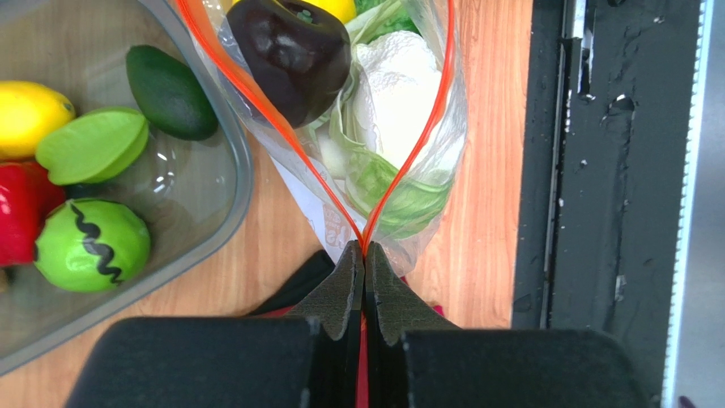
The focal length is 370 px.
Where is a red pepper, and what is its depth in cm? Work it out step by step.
Pixel: (31, 197)
Edges: (32, 161), (32, 261)
Size in pixels = 261 - 161 = 100 px
True size ≈ 8.5 cm
Depth = focal length * true size / size in pixels = 370 * 8.5 / 100 = 31.4 cm
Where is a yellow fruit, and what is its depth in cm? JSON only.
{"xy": [36, 109], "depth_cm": 31.3}
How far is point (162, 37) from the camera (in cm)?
35.6
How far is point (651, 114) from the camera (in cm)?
35.1
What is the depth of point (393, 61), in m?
0.183
